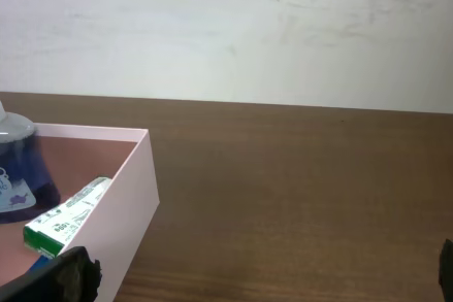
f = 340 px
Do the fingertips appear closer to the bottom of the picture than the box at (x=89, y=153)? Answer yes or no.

Yes.

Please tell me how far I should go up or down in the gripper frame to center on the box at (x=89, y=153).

Down 8.1 cm.

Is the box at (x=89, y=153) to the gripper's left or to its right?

Left.

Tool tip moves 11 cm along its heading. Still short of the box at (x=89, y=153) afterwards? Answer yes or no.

Yes.

